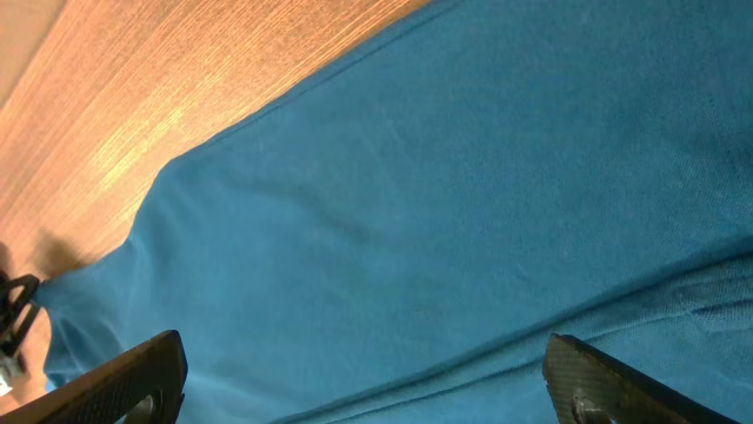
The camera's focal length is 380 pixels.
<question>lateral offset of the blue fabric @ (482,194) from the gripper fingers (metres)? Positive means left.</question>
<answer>-0.066</answer>
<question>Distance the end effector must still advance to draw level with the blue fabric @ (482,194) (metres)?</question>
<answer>0.142</answer>
